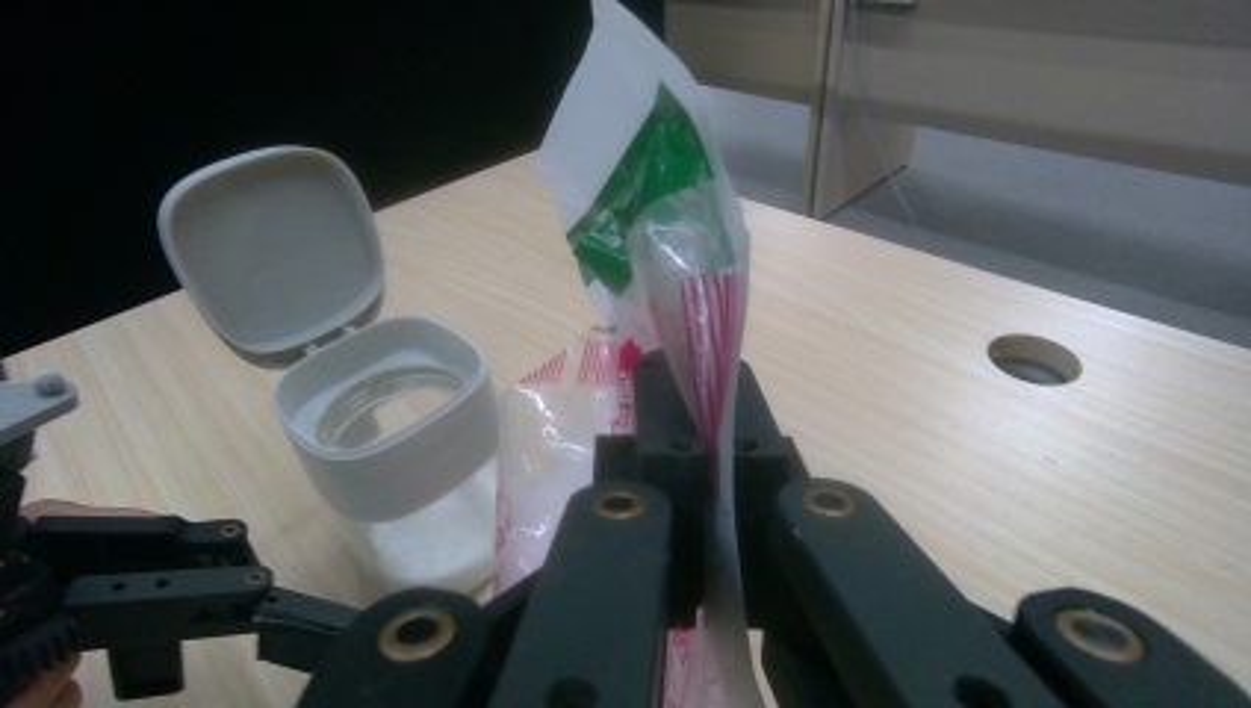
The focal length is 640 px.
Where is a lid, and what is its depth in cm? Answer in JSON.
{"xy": [267, 216], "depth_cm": 24.3}
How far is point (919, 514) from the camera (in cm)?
30.0
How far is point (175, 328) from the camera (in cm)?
48.7
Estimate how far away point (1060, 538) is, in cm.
28.5
